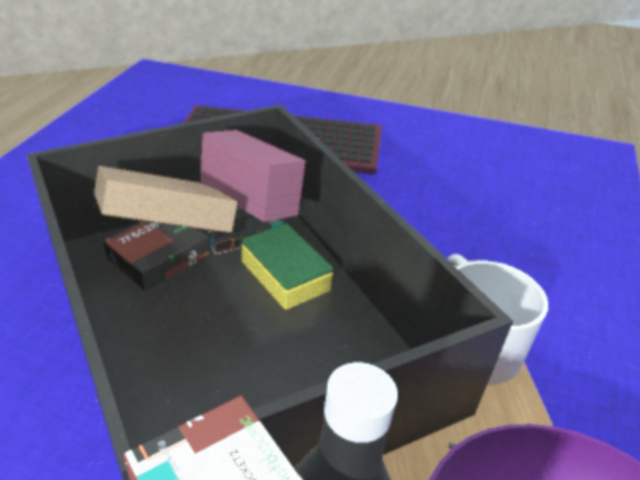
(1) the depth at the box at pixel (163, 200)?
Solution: ~0.521 meters
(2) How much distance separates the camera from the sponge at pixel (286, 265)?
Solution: ~0.617 meters
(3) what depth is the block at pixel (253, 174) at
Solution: ~0.567 meters
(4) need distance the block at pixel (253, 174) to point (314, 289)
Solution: ~0.139 meters
